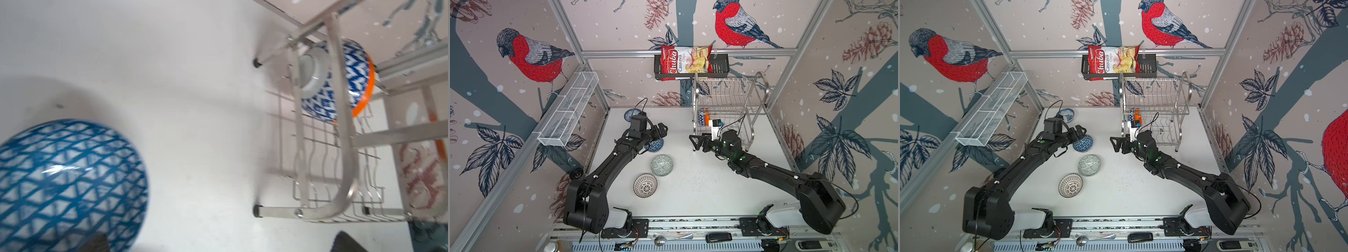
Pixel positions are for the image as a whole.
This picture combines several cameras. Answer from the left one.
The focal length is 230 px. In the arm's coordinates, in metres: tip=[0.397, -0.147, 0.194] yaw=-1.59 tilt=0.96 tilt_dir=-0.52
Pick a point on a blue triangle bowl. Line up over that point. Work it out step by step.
Blue triangle bowl: pixel (51, 188)
Spot straight below the gripper: (128, 219)
Error right in the picture ≈ -0.059 m
Error up in the picture ≈ 0.025 m
Picture right, in the arm's axes = (cos(yaw), sin(yaw)) = (cos(-1.59), sin(-1.59)) = (-0.019, -1.000)
Picture up, in the arm's axes = (-sin(yaw), cos(yaw)) = (1.000, -0.019)
Move = error right * picture right + error up * picture up = -0.059 * (-0.019, -1.000) + 0.025 * (1.000, -0.019) = (0.026, 0.059) m
Goal = tip + move = (0.397, -0.147) + (0.026, 0.059) = (0.423, -0.088) m
Length of the move = sqrt(0.026^2 + 0.059^2) = 0.064 m
Lined up to begin with (within 0.02 m)? 0.064 >= 0.02, so no
